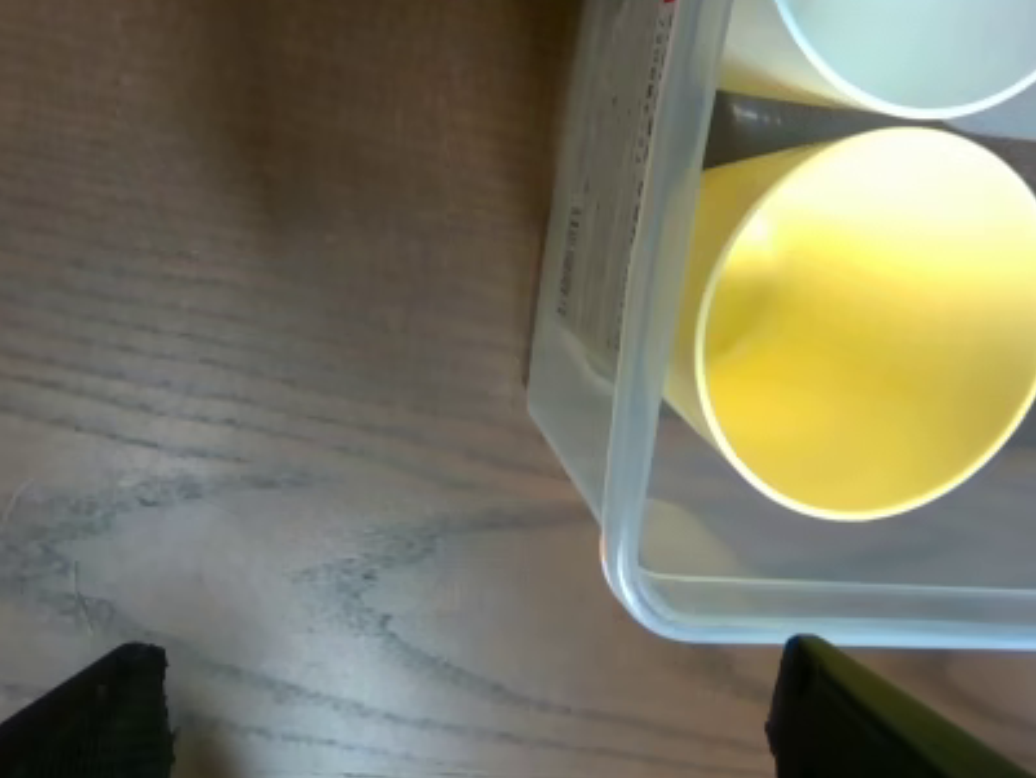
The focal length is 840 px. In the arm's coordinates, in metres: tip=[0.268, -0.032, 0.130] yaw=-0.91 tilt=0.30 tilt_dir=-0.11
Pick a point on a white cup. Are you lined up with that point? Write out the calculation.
White cup: pixel (902, 19)
Going straight down, the gripper lands at: (341, 383)
Offset right in the image ≈ 0.097 m
Offset up in the image ≈ 0.084 m
Image right, in the arm's axes = (cos(yaw), sin(yaw)) = (cos(-0.91), sin(-0.91)) = (0.614, -0.790)
Image up, in the arm's axes = (-sin(yaw), cos(yaw)) = (0.790, 0.614)
Move = offset right × image right + offset up × image up = 0.097 × (0.614, -0.790) + 0.084 × (0.790, 0.614) = (0.126, -0.025) m
Goal = tip + move = (0.268, -0.032) + (0.126, -0.025) = (0.394, -0.057) m
Length of the move = √(0.126² + (-0.025)²) = 0.128 m
Lined up (within 0.02 m)? 0.128 ≥ 0.02, so no
